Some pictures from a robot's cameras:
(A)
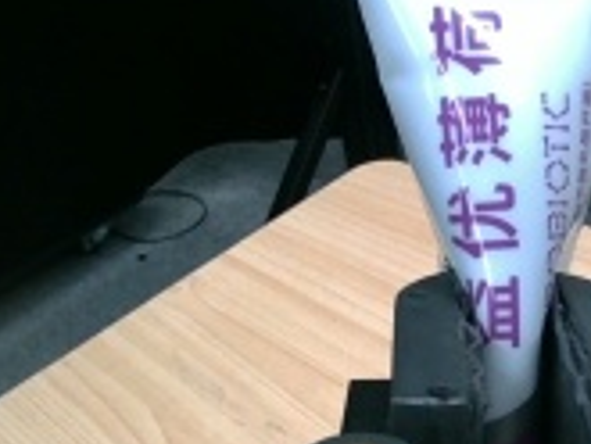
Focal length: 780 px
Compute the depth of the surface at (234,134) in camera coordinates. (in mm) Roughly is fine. 1794
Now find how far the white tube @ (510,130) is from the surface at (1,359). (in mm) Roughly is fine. 1513
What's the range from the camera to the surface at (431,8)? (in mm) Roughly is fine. 82
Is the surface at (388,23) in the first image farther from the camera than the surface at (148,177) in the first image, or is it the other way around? surface at (148,177) in the first image
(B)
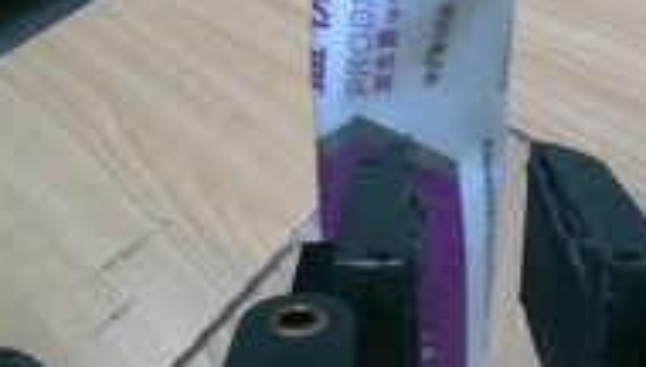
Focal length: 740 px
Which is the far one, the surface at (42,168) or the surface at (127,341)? surface at (42,168)
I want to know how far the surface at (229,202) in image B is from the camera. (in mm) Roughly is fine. 295
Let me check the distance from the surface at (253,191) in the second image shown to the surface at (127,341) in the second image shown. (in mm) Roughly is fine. 72
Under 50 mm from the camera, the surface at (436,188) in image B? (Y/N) N.
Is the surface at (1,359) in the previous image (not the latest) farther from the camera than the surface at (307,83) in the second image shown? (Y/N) Y.
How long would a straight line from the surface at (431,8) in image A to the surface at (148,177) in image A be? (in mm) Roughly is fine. 1633
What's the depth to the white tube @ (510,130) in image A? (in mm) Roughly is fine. 83
